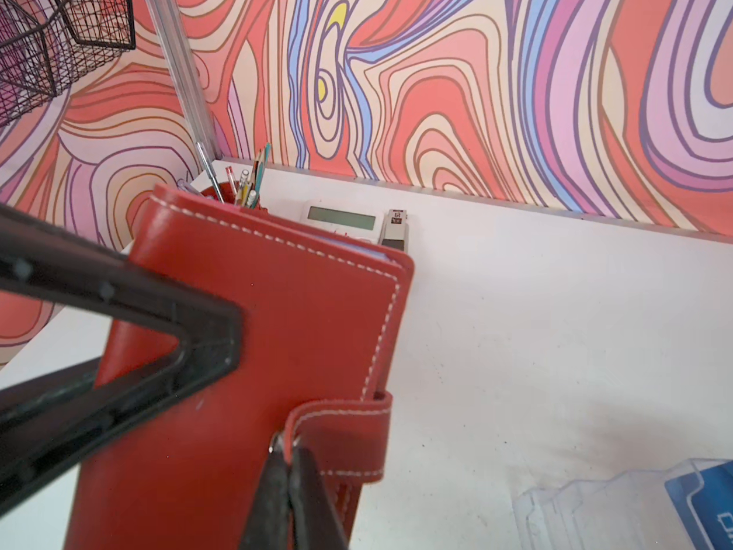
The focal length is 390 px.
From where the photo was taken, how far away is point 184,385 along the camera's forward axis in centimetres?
8.9

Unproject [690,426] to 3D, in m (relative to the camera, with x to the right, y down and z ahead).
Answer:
(0.270, 0.119, 0.411)

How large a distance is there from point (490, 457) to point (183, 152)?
69.1 cm

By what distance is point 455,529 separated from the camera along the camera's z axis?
0.349 meters

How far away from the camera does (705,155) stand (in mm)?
538

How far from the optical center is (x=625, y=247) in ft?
1.822

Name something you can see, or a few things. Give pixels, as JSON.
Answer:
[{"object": "red pen cup", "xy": [243, 190]}]

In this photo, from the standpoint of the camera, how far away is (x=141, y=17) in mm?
571

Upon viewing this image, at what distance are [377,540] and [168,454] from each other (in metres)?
0.299

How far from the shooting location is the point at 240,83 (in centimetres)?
66.8

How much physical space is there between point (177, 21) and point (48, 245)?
739 mm

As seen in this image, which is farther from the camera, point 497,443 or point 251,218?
point 497,443

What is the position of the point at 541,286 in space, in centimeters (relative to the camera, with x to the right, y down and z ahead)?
(19.8, 1.1, 51.7)

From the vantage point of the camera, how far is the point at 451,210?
2.032 feet

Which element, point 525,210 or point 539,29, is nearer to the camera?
point 539,29

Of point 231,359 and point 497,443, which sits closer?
point 231,359

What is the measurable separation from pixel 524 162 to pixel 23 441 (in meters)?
0.637

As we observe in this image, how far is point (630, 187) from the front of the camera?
0.587 meters
